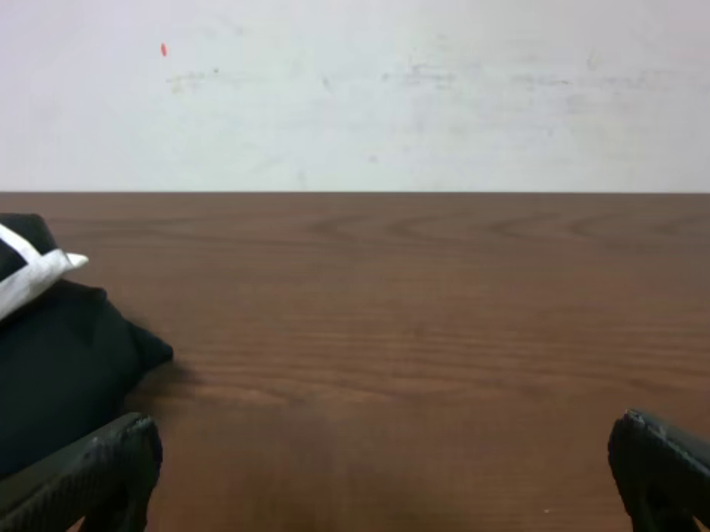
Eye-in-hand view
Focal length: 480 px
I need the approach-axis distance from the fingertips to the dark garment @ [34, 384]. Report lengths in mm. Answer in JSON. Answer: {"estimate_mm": 100}
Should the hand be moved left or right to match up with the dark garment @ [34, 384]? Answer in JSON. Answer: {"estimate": "left"}
